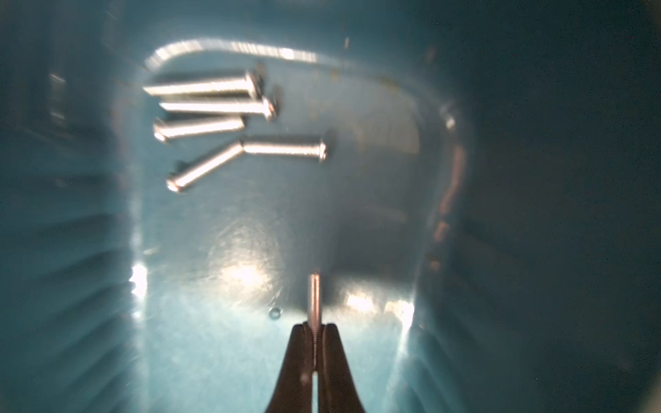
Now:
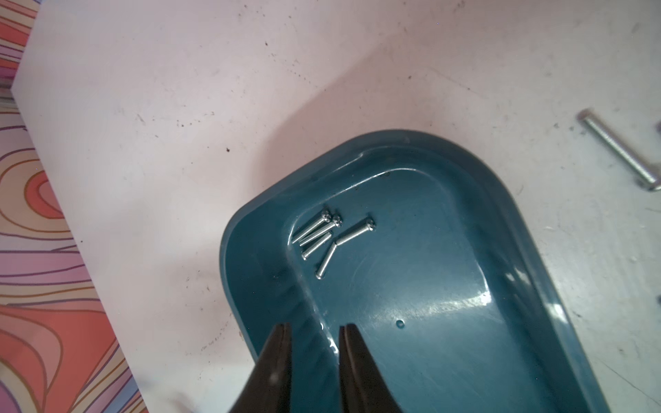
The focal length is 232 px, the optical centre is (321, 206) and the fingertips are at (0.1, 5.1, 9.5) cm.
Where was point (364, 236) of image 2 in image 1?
[300, 162]
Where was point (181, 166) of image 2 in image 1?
out of view
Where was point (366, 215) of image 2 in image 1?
[325, 132]
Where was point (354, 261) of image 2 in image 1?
[257, 191]
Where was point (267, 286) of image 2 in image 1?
[20, 135]
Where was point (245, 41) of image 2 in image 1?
out of view
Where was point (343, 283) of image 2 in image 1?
[214, 217]
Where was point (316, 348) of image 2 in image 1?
[98, 309]
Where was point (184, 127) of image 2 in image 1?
out of view
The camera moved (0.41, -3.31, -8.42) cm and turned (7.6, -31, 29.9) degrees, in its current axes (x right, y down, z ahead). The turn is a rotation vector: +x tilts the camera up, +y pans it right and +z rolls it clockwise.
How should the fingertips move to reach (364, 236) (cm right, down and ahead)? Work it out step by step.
In image 1: (300, 162)
Lens distortion: small
Without the rotation = (300, 162) rotated by (-7.6, 31, -29.9) degrees = (413, 174)
Shift in y = 174 - 236 = -62 px
Pixels from centre = 174 - 206 = -32 px
Depth = (focal length × move down - pixels from centre × move ahead) / shift = (232 × (-3.31) - (-32) × (-8.42)) / (-62) = (-767.92 - 269.44) / (-62) = -1037.36 / (-62) = 16.7 cm
Right of the camera = (x - centre x) × depth / focal length = (364 - 321) × 16.7 / 232 = 3.1 cm
Down from the camera = (y - centre y) × depth / focal length = (236 - 206) × 16.7 / 232 = 2.2 cm
Offset = (right, down, depth) - fingertips = (3.1, 2.2, 16.7) - (0.1, 5.1, 9.5) = (3.0, -2.9, 7.2) cm
Would the fingertips close on that exact spot? no
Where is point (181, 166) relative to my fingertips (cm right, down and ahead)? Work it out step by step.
In image 1: out of view, so can't triangulate
Estimated depth ≈ 25.3 cm
Right of the camera ≈ -15.3 cm
Down from the camera ≈ -4.0 cm
Offset = (right, down, depth) - fingertips = (-15.3, -4.0, 25.3) - (0.1, 5.1, 9.5) = (-15.4, -9.1, 15.8) cm
Would the fingertips close on that exact spot? no
